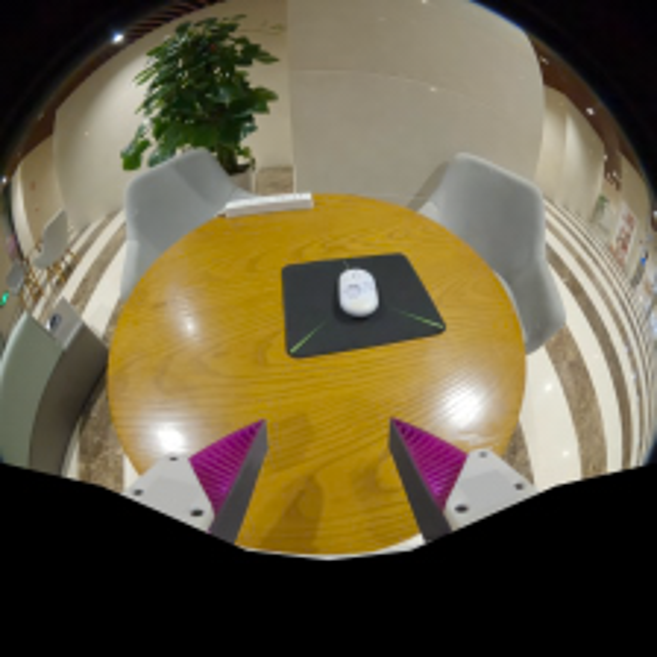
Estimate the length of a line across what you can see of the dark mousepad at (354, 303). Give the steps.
Actual span ≈ 23.7 cm
Endpoints: (285, 312), (425, 295)
Span in the image = √((425 − 285)² + (312 − 295)²) = 141 px
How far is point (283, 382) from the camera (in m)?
0.330
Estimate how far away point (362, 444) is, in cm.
28.0
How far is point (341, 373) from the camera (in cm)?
33.7
